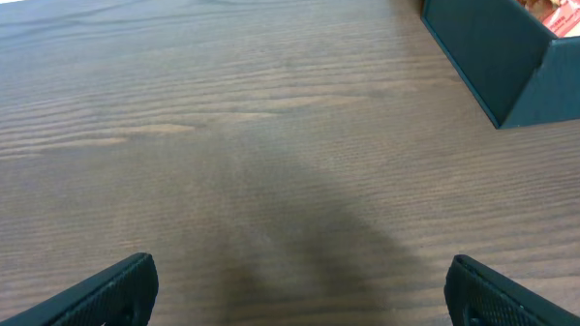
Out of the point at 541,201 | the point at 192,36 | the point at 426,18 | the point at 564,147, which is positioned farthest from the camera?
the point at 192,36

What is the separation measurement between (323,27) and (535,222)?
0.286 m

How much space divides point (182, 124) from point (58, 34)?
0.880 feet

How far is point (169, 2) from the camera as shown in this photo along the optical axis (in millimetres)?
438

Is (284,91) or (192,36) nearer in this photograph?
(284,91)

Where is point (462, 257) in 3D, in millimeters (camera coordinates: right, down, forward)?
(50, 27, 89)

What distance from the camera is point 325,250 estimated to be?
207 mm

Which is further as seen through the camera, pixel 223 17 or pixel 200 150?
pixel 223 17

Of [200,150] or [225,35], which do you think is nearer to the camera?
[200,150]

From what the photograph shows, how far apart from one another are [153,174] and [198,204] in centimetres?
5.2

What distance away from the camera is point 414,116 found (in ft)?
0.887

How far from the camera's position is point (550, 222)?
20.3 cm

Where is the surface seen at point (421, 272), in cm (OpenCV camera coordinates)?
(8.2, 6.8, 19.3)

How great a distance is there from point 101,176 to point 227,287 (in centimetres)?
14.8

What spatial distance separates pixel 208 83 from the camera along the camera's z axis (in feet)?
1.055

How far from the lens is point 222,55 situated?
34.9 cm

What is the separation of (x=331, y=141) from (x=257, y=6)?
0.252m

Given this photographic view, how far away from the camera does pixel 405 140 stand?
0.837ft

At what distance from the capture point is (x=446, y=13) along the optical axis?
304 millimetres

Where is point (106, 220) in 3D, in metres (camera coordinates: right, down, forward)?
(-0.136, 0.042, 0.236)

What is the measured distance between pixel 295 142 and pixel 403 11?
0.240 meters

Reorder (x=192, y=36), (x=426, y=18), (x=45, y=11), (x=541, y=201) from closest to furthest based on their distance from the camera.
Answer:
(x=541, y=201) < (x=426, y=18) < (x=192, y=36) < (x=45, y=11)

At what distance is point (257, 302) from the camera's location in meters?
0.192
